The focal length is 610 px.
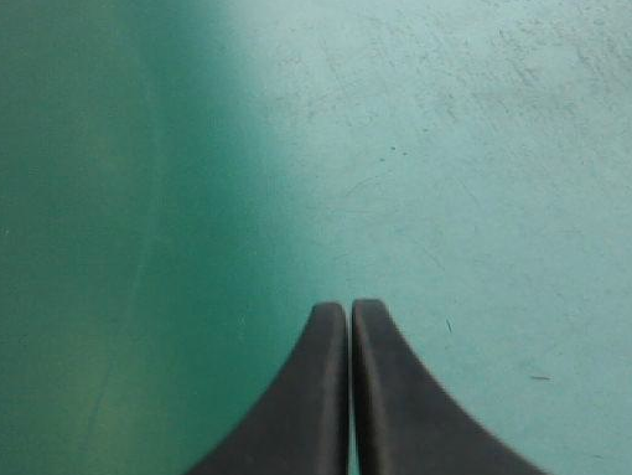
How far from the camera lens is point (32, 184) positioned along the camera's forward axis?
462mm

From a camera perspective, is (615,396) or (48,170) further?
(48,170)

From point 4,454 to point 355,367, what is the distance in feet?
0.956

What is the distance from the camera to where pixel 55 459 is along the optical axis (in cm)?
32.0

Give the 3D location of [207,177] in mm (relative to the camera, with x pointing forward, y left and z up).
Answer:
(435, 77, 42)

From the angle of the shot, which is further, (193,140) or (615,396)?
(193,140)

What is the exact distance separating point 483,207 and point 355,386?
292mm

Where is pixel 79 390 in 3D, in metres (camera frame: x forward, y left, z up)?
(0.343, 0.125, -0.080)

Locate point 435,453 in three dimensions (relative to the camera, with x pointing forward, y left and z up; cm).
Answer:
(7.0, -1.3, -2.4)

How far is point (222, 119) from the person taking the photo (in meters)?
0.476

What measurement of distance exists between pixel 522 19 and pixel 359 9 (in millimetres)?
146

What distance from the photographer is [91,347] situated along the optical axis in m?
0.359

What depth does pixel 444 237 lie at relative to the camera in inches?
14.38

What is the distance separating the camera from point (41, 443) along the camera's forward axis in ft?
1.074

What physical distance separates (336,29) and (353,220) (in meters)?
0.231

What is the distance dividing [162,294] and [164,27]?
319 mm

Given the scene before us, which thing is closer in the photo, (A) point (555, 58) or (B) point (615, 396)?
(B) point (615, 396)

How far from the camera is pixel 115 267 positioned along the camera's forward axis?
395 millimetres

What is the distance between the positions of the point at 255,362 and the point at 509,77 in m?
0.285

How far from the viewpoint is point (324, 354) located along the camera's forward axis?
0.096 metres

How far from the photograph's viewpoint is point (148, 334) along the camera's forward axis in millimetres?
358
